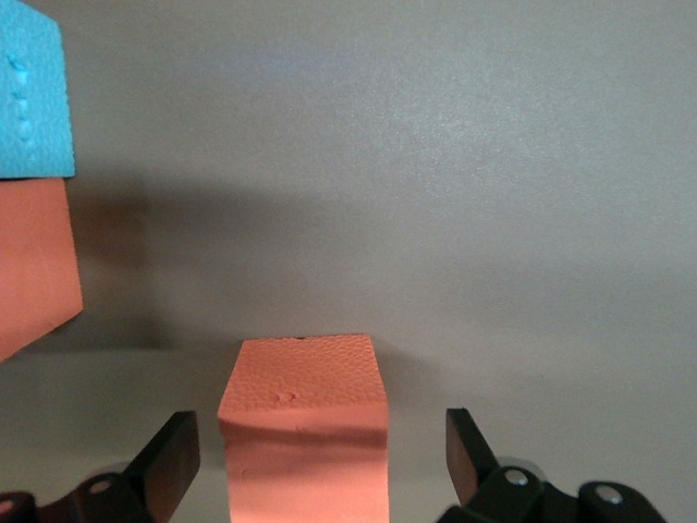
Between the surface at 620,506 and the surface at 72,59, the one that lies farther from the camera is the surface at 72,59.
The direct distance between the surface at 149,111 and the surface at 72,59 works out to 34mm.
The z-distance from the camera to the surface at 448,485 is 225mm.
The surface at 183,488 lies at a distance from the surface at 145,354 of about 78mm.
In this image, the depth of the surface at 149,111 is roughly 172mm.
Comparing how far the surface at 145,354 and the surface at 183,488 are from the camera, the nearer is the surface at 183,488.
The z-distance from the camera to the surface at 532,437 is 222mm.
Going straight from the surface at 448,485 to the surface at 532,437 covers 52mm.
